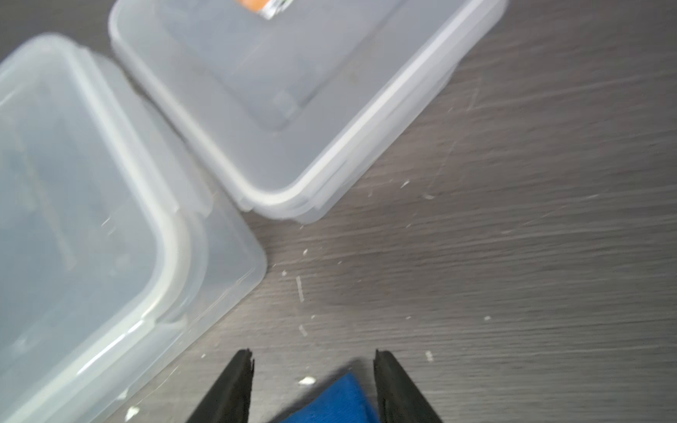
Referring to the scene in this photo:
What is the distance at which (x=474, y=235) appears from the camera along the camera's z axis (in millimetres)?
175

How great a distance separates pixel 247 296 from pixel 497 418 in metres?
0.17

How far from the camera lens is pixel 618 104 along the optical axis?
0.599 feet

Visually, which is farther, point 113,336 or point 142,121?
point 142,121

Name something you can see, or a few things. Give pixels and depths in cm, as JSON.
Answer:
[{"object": "blue cloth", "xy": [325, 414], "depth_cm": 15.2}]

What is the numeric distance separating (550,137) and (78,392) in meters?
0.27

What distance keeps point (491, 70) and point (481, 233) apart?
4.48 inches

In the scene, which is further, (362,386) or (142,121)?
(362,386)

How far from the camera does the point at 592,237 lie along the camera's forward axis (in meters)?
0.17

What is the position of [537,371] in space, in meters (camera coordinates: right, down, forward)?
(0.114, 0.086, 0.156)

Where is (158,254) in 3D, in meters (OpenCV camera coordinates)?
(-0.063, 0.014, 0.086)

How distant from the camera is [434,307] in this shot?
16.9 centimetres

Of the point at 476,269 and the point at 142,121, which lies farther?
the point at 476,269

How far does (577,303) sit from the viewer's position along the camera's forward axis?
0.16 metres

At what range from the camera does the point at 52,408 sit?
0.258ft

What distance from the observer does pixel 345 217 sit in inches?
7.48

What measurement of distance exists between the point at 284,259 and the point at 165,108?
0.11 m

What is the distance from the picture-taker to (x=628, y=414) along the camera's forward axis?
0.15m
